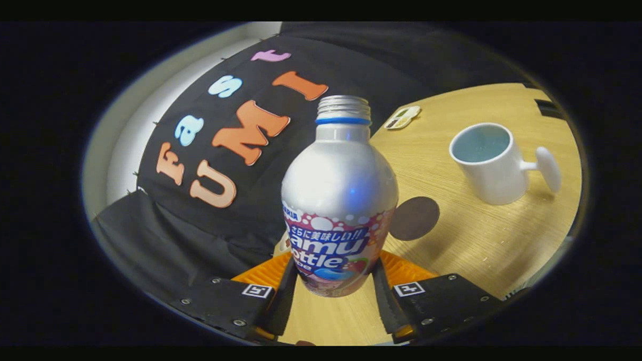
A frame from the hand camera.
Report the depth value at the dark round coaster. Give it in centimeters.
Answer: 25.6cm
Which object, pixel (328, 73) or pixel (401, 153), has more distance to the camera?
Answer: pixel (328, 73)
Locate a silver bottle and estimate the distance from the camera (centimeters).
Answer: (339, 194), 7.6cm
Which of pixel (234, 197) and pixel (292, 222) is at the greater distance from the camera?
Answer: pixel (234, 197)
